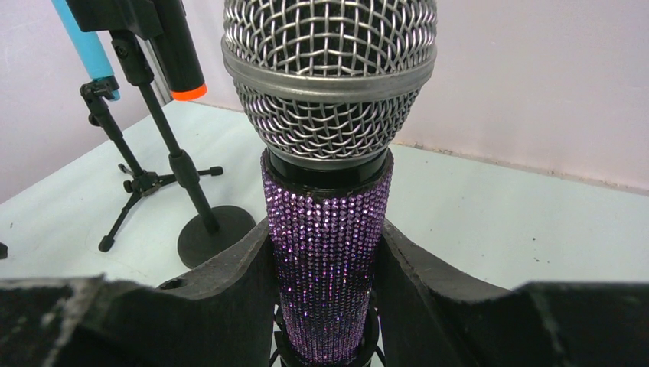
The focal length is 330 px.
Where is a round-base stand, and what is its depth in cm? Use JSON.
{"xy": [201, 245], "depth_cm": 44.1}
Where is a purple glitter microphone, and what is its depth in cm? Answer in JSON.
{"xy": [330, 59], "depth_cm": 6.4}
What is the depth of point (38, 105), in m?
0.65
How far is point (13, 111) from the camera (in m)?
0.62
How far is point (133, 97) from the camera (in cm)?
80.7
